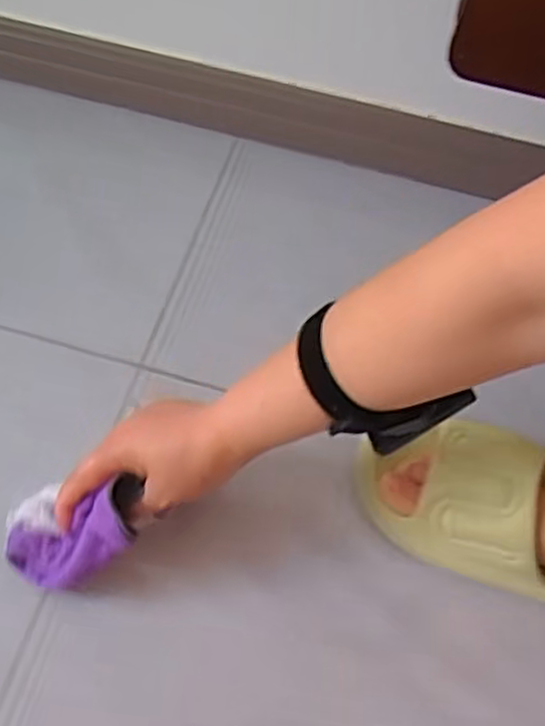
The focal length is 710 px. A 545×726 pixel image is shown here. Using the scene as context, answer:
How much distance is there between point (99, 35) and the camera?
731 mm

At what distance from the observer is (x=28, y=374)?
23.64 inches

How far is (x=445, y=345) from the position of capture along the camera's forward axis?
33.9cm

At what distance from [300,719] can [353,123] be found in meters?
0.548

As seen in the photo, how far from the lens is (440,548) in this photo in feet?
1.763

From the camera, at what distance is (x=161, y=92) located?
0.763 metres

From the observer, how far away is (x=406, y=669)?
515mm

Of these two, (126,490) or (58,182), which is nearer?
(126,490)

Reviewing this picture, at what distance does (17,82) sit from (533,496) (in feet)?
2.259

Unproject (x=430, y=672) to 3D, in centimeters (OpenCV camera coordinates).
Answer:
(10.9, 21.4, 51.5)

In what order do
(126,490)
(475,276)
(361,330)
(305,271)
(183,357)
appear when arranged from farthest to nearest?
(305,271) > (183,357) > (126,490) > (361,330) > (475,276)

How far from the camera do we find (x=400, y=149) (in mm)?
750

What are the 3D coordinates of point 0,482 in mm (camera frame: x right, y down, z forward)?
(-211, 93, 551)

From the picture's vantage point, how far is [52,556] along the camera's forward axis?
0.499 meters

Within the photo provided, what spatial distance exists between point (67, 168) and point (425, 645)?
55.7cm

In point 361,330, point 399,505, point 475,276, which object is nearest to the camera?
point 475,276

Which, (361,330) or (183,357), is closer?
(361,330)

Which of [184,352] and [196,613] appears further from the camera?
[184,352]

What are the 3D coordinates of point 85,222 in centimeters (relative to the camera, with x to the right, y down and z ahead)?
(-19.2, -14.5, 71.6)

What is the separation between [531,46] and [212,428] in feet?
1.369

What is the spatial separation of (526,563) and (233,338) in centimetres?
30.8

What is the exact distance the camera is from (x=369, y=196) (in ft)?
2.540

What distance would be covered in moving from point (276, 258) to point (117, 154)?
0.698ft
